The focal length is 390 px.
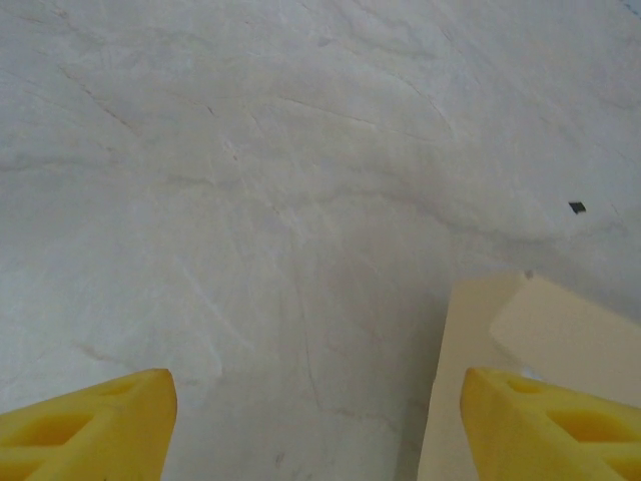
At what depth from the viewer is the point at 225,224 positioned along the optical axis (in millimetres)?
186

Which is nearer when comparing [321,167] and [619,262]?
[321,167]

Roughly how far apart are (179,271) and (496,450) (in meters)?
0.138

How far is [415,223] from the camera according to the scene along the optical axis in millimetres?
229

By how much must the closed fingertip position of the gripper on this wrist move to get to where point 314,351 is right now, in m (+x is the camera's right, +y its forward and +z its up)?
(-0.001, 0.094, -0.017)

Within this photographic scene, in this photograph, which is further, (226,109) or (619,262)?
(619,262)

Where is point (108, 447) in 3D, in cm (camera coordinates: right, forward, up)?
(-3.5, 6.5, -3.4)

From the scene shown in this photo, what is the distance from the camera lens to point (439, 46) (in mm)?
277

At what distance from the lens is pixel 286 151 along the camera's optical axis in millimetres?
209

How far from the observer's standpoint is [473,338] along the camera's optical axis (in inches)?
6.55

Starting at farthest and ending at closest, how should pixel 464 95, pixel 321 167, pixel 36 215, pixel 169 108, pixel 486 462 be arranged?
pixel 464 95
pixel 321 167
pixel 169 108
pixel 36 215
pixel 486 462

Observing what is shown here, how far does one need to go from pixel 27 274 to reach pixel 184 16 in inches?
5.86

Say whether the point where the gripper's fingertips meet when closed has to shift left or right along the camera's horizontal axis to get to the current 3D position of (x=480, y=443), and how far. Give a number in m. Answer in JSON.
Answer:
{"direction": "right", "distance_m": 0.035}

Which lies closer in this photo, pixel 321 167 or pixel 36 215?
pixel 36 215

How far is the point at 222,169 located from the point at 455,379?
5.62 inches

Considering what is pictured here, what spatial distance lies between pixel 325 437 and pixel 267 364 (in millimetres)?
43

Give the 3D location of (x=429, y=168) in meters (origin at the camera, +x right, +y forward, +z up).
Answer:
(0.071, 0.244, 0.045)

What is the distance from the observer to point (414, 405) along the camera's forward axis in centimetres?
19.9

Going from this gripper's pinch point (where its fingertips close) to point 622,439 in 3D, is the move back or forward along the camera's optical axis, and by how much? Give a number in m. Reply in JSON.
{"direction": "back", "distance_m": 0.029}

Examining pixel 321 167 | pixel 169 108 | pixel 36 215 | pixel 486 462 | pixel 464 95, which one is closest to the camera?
pixel 486 462

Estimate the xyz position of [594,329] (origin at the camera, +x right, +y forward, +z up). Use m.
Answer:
(0.110, 0.153, -0.034)

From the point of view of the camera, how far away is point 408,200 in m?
0.231

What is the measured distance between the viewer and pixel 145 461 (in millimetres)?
79

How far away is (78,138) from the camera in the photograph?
171mm

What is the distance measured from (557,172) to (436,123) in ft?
0.365

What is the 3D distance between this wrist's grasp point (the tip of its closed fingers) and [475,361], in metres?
0.094

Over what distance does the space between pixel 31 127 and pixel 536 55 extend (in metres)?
0.355
